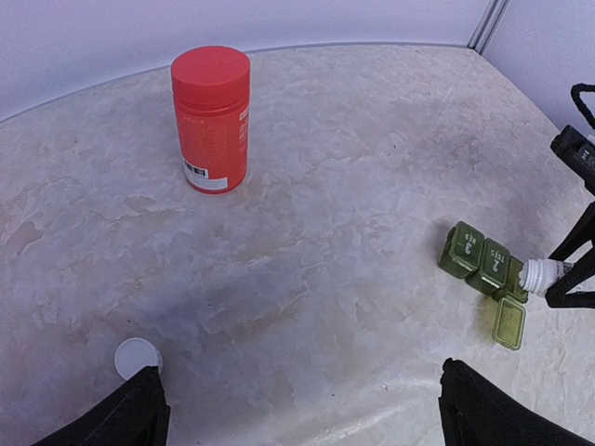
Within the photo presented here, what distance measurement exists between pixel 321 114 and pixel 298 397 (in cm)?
27.2

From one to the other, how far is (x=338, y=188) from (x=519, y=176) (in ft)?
0.82

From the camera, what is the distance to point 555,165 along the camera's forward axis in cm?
38.3

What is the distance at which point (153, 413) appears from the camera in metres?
0.09

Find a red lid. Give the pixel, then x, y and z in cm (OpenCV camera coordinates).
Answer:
[211, 76], at (-5.2, -8.8, 17.9)

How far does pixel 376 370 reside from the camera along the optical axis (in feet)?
0.67

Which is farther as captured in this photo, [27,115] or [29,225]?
[27,115]

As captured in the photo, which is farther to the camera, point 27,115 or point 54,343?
point 27,115

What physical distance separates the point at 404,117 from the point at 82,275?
0.37m

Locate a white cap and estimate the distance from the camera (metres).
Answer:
(138, 357), 0.174 metres

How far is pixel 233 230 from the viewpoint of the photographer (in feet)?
0.81

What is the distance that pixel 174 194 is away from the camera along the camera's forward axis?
0.26 metres

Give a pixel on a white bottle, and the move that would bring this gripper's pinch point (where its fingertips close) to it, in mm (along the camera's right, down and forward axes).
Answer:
[539,272], offset (190, -12, 116)

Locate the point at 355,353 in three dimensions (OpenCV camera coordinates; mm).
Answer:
(39, 88, 208)

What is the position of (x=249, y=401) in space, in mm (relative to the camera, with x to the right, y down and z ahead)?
(-30, 111, 182)

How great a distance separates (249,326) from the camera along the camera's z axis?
0.686 ft

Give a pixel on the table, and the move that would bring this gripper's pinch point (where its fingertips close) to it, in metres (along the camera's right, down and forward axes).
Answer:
[372,251], offset (0.057, -0.029, 0.160)

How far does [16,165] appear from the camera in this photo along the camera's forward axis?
246mm

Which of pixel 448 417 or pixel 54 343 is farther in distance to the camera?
pixel 54 343

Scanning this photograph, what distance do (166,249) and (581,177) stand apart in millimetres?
302

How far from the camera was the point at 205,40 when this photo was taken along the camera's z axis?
38.6 centimetres
